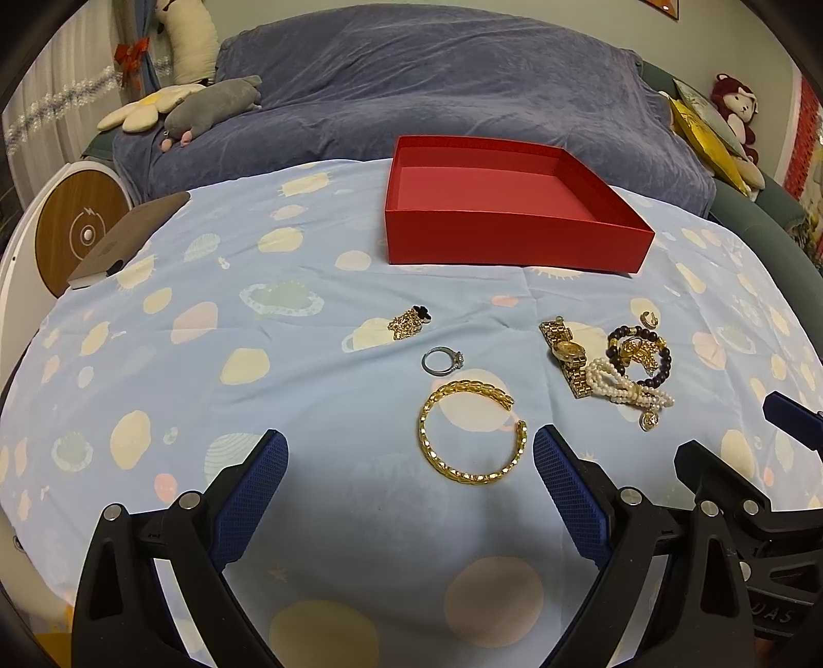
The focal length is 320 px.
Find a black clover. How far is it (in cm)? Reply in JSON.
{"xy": [409, 321], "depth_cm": 21.2}
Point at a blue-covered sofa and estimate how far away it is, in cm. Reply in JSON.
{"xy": [437, 82], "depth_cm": 87.2}
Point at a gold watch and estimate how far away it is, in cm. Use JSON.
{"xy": [566, 355], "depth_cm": 18.5}
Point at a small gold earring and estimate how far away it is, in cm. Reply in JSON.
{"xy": [649, 319], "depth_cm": 22.1}
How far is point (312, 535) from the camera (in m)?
0.126
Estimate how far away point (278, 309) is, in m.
0.218
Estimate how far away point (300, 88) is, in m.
0.914
